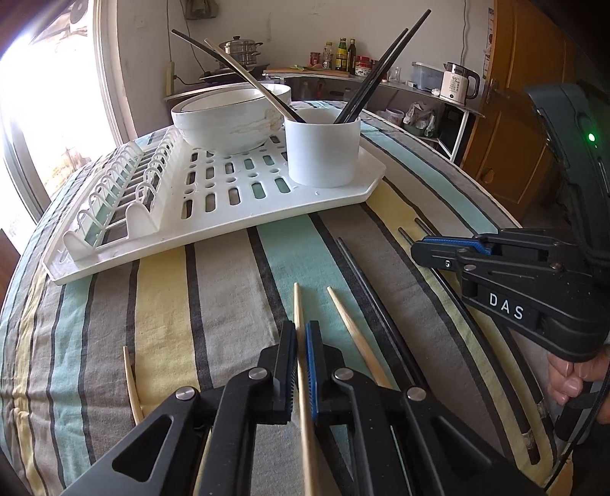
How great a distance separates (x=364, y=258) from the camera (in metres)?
0.165

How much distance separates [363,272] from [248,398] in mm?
113

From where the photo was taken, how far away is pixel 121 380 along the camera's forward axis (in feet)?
0.334

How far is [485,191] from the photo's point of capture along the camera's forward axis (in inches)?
9.82

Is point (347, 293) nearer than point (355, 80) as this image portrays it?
Yes

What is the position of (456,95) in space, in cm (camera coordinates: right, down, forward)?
(79.0, -88.3, 75.4)

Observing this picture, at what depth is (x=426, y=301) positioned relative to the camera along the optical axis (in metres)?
0.143

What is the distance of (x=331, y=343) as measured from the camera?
127 mm

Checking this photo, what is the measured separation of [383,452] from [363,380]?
0.032m

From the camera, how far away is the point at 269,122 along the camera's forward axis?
0.226 metres

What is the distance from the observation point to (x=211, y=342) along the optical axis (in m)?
0.125

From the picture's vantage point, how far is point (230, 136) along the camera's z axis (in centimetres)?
22.0

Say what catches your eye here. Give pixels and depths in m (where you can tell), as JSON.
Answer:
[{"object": "white dish rack", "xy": [213, 224], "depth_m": 0.172}, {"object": "pale wooden chopstick", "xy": [298, 305], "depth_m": 0.137}, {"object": "white cup", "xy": [324, 152], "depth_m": 0.173}, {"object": "kettle", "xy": [457, 86]}]

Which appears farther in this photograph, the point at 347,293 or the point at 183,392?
the point at 347,293

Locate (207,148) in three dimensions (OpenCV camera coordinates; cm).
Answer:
(-11.3, -14.1, 23.8)

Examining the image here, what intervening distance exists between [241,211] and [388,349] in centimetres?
14.7

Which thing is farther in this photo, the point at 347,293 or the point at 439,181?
the point at 439,181

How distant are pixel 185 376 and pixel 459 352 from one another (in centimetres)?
16.8
